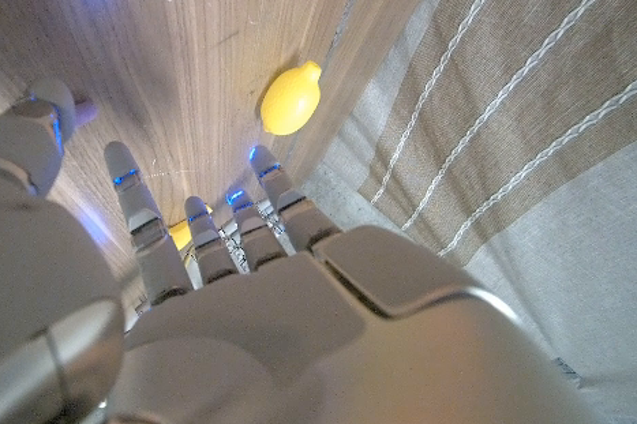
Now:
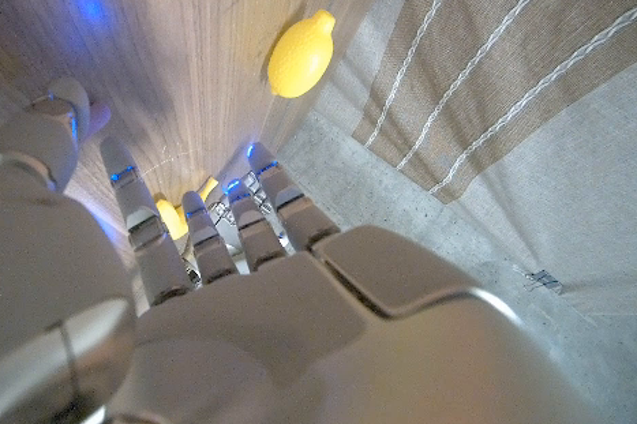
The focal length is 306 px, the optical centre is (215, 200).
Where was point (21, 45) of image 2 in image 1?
[24, 40]
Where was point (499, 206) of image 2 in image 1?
[507, 280]
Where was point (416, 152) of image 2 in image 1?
[421, 213]
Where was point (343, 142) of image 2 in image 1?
[349, 197]
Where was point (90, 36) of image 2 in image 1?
[84, 44]
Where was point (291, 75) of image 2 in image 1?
[279, 114]
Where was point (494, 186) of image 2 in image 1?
[500, 257]
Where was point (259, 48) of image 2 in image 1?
[252, 87]
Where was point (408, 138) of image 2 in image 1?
[412, 199]
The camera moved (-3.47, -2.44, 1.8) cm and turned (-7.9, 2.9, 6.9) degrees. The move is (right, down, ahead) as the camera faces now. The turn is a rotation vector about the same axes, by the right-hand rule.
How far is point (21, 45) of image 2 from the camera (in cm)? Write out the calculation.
In image 1: (24, 40)
Lens distortion: small, but non-square pixels can throw off triangulation
Estimated depth ≈ 10.7 cm
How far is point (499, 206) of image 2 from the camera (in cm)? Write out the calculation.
In image 1: (507, 280)
Lens distortion: small, but non-square pixels can throw off triangulation
Estimated depth ≈ 71.7 cm
